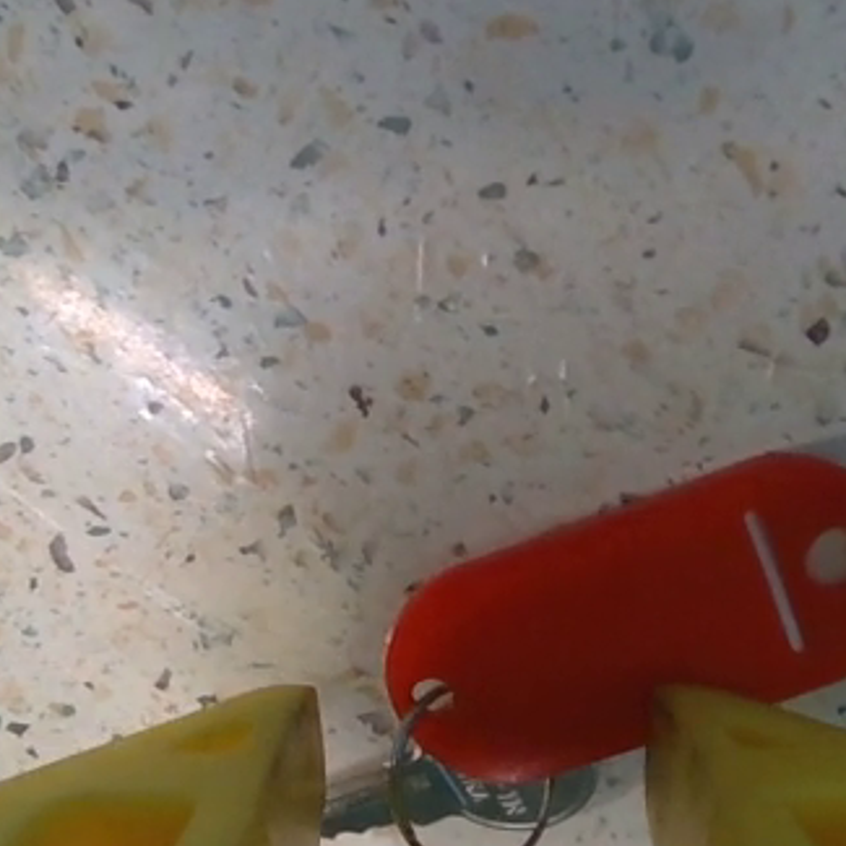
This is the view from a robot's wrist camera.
To reach the small red-headed key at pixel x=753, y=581, the hand has to go right.
